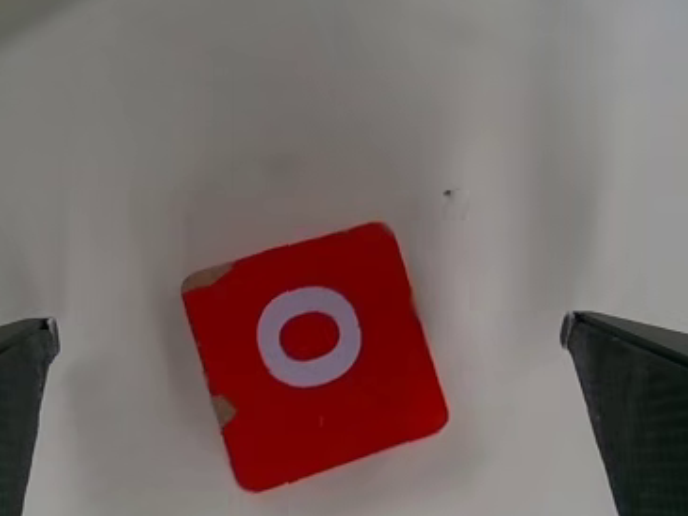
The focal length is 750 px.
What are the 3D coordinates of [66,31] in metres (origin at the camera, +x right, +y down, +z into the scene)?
(-0.044, -0.036, 0.116)

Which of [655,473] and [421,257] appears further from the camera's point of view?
[421,257]

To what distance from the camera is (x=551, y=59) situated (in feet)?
0.431

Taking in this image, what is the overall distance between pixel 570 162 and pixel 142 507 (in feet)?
0.295

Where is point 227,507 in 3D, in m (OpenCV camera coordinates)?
(-0.018, 0.038, 0.112)

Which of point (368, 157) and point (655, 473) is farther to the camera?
point (368, 157)

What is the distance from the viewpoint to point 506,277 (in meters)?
0.126

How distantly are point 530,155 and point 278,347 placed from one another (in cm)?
5.7

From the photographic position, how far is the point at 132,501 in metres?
0.109

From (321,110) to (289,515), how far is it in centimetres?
6.5

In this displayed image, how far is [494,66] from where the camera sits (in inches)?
5.09

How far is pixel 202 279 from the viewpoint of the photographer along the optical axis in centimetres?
10.1

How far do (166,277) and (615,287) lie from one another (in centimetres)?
7.5

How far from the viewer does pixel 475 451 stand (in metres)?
0.120

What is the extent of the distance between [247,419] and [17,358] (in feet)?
0.103

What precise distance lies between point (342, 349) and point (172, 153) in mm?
43

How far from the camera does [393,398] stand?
0.343 feet

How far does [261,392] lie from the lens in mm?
101

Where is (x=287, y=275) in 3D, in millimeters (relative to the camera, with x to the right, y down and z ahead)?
(-8, 3, 103)

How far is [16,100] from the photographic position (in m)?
0.113
